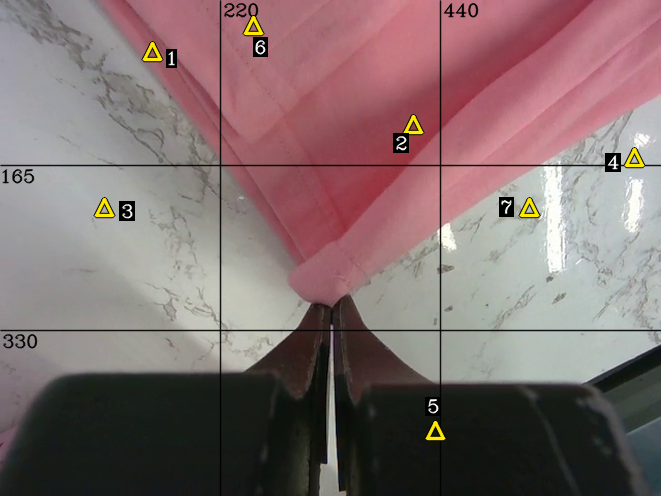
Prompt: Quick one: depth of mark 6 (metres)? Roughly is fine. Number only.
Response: 0.13

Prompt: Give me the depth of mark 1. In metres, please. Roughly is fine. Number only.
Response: 0.13

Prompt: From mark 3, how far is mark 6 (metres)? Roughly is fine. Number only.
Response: 0.09

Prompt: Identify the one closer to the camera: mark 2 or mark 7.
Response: mark 2

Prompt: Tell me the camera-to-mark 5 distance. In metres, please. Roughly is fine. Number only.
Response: 0.03

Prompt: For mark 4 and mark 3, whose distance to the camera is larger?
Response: mark 4

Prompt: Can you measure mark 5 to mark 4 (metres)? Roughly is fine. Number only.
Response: 0.25

